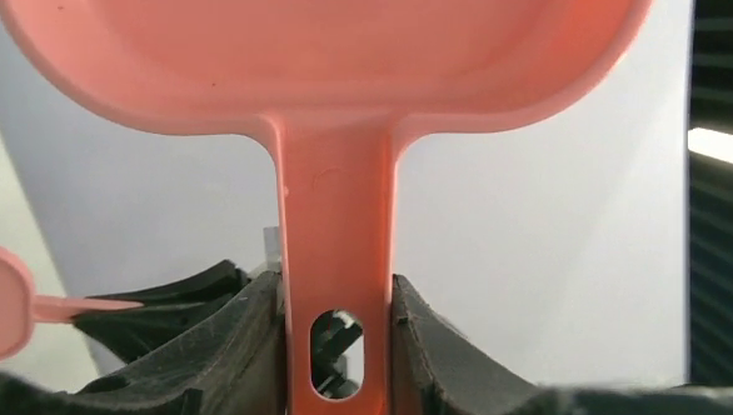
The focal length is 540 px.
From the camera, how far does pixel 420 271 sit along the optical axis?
84.9cm

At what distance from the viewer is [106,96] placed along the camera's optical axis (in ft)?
0.373

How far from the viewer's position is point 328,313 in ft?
0.409

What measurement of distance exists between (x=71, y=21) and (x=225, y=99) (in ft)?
0.121

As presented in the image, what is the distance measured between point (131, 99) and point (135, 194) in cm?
65.0

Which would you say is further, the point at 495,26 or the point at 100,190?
the point at 100,190

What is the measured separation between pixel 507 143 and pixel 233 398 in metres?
0.774

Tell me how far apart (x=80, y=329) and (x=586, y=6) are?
1.328 ft

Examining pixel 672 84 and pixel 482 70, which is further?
pixel 672 84

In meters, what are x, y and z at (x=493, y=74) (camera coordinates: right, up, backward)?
(0.030, 0.032, -0.131)

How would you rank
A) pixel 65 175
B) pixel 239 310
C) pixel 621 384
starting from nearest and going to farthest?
pixel 239 310, pixel 65 175, pixel 621 384

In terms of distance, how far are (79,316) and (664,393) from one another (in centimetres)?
43.9

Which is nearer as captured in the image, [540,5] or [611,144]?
[540,5]

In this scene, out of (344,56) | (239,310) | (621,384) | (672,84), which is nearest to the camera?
(239,310)

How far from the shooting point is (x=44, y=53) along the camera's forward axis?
10.9 centimetres

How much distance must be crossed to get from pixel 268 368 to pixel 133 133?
2.172 ft

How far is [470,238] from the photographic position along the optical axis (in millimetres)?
848

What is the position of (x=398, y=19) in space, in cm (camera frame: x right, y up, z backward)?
(0.7, 4.4, -12.7)

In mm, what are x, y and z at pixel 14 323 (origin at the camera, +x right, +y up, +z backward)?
(-262, -86, -391)

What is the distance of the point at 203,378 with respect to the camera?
0.074m

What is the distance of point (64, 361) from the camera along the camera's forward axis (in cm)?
64.8

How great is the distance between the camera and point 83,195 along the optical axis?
2.318 ft

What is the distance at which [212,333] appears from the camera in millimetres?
95
